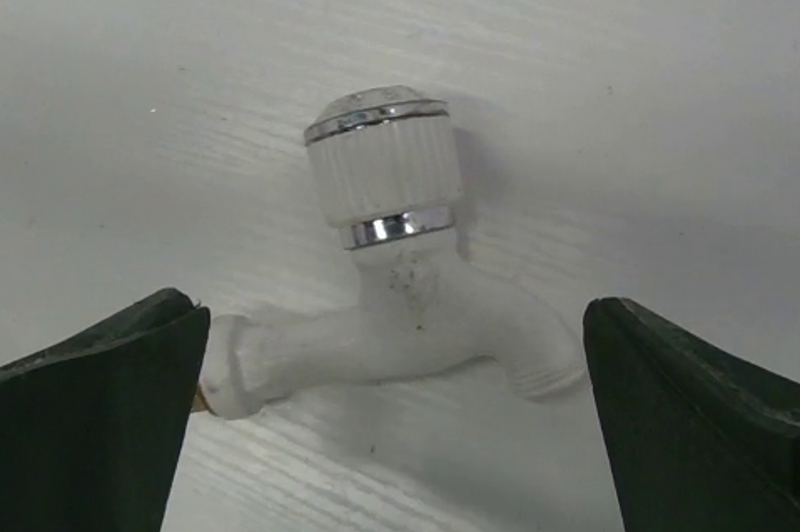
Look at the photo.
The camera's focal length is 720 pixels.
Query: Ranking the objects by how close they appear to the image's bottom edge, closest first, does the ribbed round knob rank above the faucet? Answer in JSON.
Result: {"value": "no"}
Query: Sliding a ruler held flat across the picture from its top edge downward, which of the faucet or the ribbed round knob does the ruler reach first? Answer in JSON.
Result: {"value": "the ribbed round knob"}
